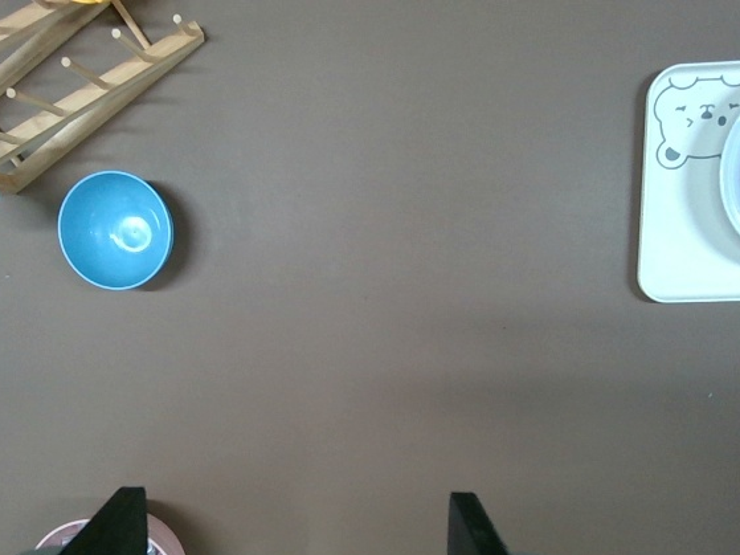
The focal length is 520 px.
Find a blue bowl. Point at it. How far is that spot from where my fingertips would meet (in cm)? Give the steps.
Where the fingertips would meet: pixel (298, 518), depth: about 16.4 cm
Blue bowl: pixel (117, 228), depth: about 62.0 cm
Forward = object depth - fingertip depth = 62.0 - 16.4 = 45.6 cm
Right of the fingertips: about -24.9 cm
Down from the fingertips: about -17.8 cm
Total distance = sqrt(forward^2 + right^2 + down^2) = sqrt(45.6^2 + (-24.9)^2 + (-17.8)^2) = 54.9 cm
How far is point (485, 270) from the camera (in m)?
0.618
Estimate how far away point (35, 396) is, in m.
0.673
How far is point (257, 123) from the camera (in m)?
0.611
